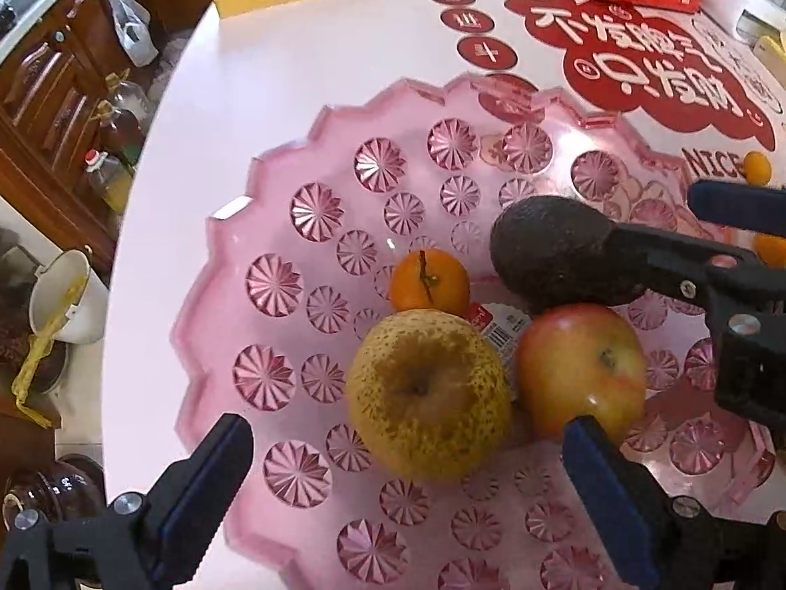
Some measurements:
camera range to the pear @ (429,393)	14.5 cm.
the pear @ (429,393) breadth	6.1 cm.
